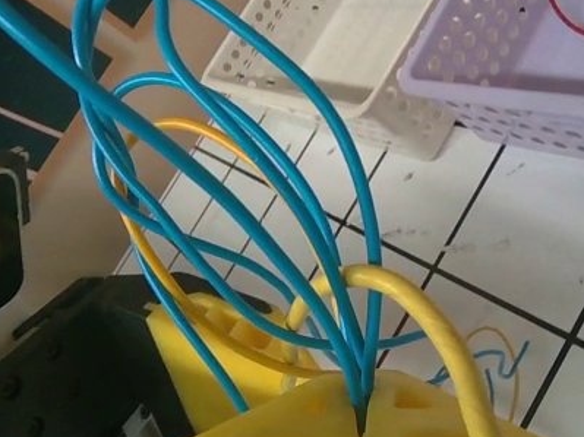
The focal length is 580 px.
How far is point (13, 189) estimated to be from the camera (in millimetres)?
157

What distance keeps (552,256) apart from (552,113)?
92mm

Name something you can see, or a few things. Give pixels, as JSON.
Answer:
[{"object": "thick yellow cable", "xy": [467, 377]}, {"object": "blue cables", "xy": [321, 260]}]

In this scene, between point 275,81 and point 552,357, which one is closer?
point 552,357

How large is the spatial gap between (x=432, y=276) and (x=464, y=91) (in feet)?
0.401

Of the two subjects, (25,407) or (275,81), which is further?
(275,81)

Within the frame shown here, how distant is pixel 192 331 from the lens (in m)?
0.164

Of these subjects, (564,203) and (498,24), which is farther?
(498,24)

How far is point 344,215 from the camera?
1.453 ft

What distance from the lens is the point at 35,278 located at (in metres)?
0.719

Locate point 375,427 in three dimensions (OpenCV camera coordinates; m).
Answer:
(0.011, 0.026, 0.073)

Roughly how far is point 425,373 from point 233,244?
250 mm

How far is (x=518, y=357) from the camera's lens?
0.295 meters

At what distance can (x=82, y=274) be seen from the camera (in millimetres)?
742

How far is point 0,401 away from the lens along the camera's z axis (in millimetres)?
167

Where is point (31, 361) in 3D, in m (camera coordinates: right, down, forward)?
(-0.074, 0.041, 0.175)

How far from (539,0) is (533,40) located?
0.027 m

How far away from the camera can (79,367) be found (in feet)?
0.619
